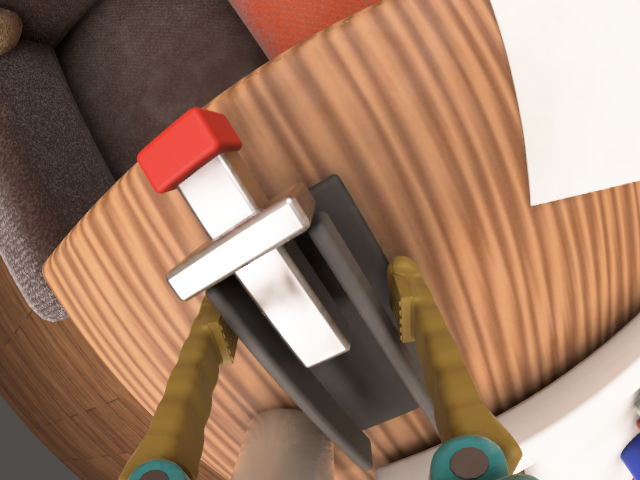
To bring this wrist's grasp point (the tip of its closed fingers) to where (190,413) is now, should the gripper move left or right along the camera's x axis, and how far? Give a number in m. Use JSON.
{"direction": "left", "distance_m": 0.040}

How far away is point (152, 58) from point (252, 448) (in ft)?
2.190

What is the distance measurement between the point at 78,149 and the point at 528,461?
778 millimetres

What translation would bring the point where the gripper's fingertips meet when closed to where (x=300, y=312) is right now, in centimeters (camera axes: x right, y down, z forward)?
(-0.4, -0.1, -3.9)

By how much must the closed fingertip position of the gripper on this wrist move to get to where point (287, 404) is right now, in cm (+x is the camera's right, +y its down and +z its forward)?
(-2.2, 10.1, 5.9)

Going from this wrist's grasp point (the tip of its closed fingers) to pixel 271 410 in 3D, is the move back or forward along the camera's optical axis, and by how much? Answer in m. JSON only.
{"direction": "forward", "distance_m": 0.056}

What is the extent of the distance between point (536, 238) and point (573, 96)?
0.105 m

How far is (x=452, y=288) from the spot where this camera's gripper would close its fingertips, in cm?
9.5

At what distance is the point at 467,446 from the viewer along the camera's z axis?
0.058 meters

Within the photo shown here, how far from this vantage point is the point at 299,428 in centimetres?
21.1

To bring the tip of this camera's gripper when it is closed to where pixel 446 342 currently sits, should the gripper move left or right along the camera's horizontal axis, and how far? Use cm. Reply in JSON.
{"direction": "right", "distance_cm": 4.9}

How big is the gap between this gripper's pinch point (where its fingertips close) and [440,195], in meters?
0.097

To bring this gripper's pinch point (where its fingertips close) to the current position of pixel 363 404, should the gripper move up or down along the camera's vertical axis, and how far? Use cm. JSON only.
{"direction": "down", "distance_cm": 8.8}

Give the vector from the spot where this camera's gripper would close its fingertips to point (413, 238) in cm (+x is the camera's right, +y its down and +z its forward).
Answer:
(6.2, -3.3, 1.5)

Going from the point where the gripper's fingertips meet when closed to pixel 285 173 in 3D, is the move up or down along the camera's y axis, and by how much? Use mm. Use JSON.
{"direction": "up", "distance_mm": 71}

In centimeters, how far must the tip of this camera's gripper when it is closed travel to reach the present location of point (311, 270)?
3.2

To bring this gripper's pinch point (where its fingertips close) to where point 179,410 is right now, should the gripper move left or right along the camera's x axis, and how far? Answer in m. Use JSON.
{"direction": "left", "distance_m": 0.041}

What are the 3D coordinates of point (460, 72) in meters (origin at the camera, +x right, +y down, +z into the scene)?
(0.084, -0.100, 0.158)

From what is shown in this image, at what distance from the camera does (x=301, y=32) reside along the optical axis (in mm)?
369

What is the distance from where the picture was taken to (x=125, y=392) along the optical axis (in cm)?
122.8
